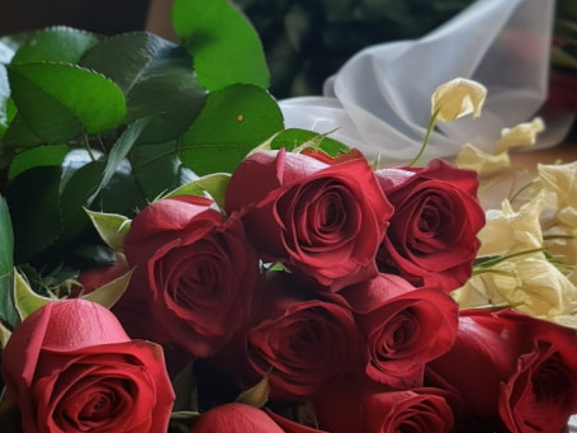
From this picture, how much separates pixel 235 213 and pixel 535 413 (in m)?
0.18

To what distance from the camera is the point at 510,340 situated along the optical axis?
0.48 metres

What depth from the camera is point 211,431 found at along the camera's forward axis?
41 cm

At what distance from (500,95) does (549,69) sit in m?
0.20

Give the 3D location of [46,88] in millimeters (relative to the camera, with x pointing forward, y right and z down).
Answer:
(461, -114, -60)

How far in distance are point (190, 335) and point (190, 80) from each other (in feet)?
0.54

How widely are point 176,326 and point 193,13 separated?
0.22 metres

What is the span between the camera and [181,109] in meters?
0.51

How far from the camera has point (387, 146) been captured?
2.75ft

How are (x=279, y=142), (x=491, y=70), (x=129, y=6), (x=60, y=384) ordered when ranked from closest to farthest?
(x=60, y=384) < (x=279, y=142) < (x=491, y=70) < (x=129, y=6)

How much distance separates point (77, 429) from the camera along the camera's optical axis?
0.36 metres

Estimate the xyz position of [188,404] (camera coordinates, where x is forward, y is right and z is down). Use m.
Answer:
(0.44, -0.04, 0.08)

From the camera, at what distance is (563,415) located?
49 cm

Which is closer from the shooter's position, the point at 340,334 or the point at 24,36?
the point at 340,334

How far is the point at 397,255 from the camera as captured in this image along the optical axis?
17.3 inches

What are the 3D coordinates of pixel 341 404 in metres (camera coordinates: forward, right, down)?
(0.45, 0.02, 0.08)

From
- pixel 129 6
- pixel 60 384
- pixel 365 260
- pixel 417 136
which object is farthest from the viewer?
pixel 129 6

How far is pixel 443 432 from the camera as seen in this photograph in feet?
1.56

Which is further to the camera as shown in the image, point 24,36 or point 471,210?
point 24,36

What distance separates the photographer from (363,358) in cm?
43

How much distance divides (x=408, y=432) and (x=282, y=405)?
0.20 ft

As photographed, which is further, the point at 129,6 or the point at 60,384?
the point at 129,6

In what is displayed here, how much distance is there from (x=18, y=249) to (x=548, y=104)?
34.8 inches
